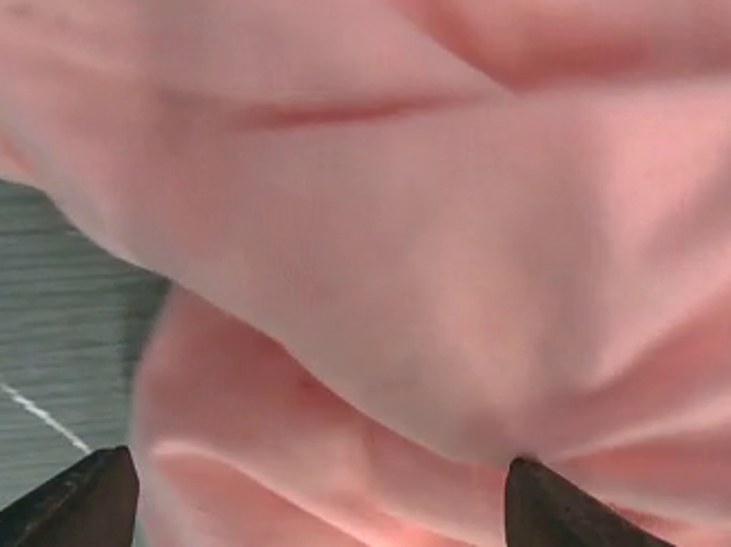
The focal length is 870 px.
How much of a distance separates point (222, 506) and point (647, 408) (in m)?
0.091

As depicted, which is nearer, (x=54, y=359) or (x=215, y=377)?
(x=215, y=377)

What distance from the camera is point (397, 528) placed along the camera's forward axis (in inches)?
7.21

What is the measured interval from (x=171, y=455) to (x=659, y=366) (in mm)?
101

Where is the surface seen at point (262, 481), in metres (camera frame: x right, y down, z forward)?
(-0.022, 0.044, 0.180)

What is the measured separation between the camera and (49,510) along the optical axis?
0.109 meters

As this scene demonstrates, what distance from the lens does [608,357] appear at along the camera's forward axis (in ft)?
0.554

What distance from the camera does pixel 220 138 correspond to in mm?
165

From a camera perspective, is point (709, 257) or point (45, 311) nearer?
point (709, 257)

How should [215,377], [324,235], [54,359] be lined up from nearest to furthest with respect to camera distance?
[324,235] → [215,377] → [54,359]

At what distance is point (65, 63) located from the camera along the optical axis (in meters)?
0.163

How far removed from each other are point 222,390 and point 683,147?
4.06 inches

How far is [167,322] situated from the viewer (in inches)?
7.52

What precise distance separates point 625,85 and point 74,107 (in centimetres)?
10.5

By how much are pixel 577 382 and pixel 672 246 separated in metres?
0.031

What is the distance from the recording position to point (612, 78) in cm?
17.9

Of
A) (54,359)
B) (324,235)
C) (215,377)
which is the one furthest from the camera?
(54,359)

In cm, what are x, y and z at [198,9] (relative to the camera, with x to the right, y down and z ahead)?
(-3.0, -4.7, 16.2)

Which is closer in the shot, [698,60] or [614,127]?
[614,127]

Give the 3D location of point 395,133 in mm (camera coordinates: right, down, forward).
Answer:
(5, -25, 164)

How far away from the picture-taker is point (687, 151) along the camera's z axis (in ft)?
0.556

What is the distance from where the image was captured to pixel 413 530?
0.184 metres

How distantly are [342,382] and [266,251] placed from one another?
0.029m
